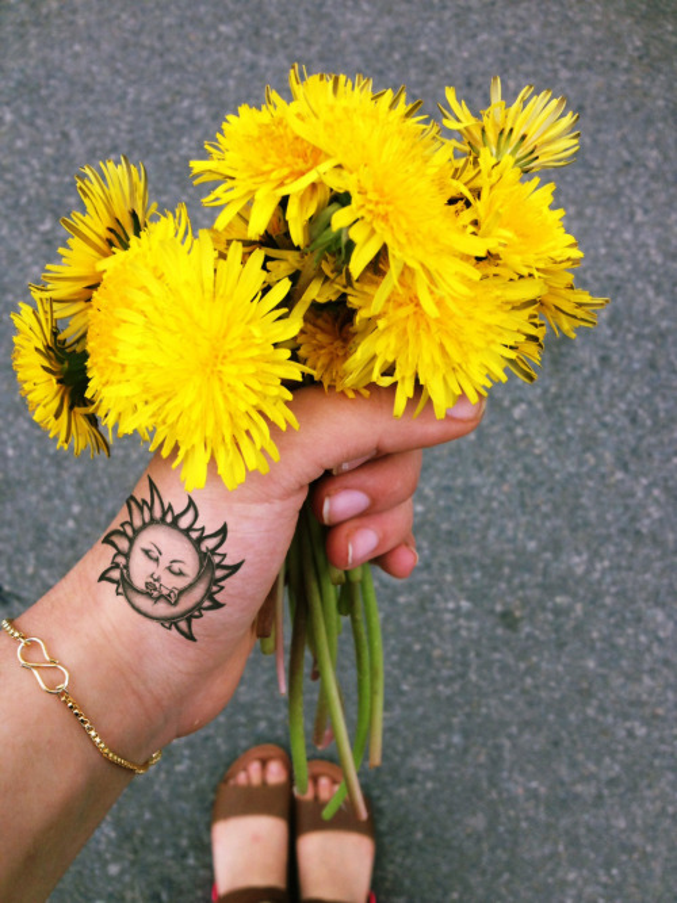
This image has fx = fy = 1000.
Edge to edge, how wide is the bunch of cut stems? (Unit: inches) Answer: 1.1 inches
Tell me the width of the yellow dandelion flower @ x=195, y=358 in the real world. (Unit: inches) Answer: 1.8 inches
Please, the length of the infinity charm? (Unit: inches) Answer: 0.6 inches
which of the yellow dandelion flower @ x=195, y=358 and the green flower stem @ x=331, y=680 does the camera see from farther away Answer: the green flower stem
